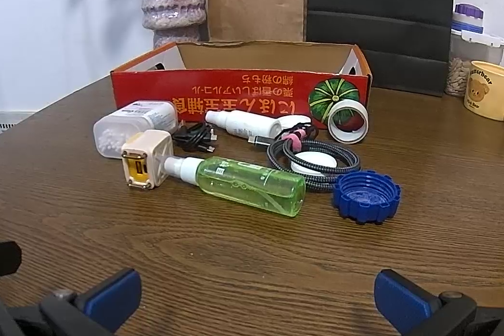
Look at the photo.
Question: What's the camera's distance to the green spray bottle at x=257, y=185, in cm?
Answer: 27.0 centimeters

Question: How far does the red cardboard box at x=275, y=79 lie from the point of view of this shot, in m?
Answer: 0.397 meters

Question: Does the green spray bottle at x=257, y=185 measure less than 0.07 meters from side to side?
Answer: yes

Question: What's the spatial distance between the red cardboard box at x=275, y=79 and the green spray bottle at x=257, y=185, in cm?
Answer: 17.7 centimeters

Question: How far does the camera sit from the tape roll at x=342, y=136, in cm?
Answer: 39.6 centimeters

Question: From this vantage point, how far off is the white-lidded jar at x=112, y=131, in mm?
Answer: 353 millimeters

